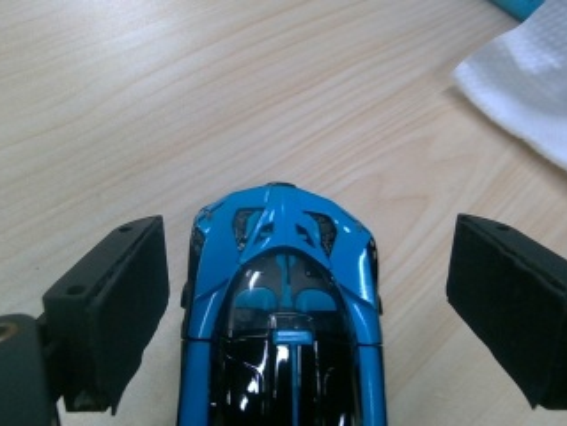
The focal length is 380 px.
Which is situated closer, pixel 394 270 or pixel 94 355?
pixel 94 355

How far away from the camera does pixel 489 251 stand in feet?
0.262

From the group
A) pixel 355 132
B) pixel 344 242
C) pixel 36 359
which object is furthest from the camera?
pixel 355 132

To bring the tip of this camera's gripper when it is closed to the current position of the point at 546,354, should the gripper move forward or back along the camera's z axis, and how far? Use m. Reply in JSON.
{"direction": "back", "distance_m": 0.046}

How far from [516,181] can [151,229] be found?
0.184 m

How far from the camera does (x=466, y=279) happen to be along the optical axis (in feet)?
0.288

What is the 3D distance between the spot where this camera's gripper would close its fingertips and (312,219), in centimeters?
3.1

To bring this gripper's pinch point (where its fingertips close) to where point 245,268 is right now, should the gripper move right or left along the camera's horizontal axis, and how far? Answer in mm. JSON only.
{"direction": "left", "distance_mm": 19}

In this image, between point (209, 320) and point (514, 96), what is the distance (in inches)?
7.47

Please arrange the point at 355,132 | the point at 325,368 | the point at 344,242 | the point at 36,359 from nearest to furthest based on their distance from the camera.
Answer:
1. the point at 36,359
2. the point at 325,368
3. the point at 344,242
4. the point at 355,132

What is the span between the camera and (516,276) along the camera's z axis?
74 mm

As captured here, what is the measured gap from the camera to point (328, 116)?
0.195 metres

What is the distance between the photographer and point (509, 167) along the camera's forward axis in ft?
0.655

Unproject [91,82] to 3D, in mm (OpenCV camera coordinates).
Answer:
(-92, -63, 180)

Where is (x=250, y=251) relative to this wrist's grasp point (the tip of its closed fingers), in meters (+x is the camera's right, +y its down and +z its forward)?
(-0.018, 0.007, 0.018)

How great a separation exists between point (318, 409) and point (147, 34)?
19.3cm

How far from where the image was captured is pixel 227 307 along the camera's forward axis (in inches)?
4.67

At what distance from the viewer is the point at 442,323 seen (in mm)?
156

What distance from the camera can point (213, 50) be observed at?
20.2 centimetres

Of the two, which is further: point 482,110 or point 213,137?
point 482,110

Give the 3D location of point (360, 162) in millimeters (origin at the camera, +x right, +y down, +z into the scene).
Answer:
(37, -24, 185)

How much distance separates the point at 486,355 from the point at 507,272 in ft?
0.319

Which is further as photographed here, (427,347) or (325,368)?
(427,347)

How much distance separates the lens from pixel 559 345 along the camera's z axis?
0.064 meters

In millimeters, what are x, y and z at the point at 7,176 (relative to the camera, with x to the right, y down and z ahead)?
(-113, -15, 152)

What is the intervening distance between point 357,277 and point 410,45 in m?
0.163

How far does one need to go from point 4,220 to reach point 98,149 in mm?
46
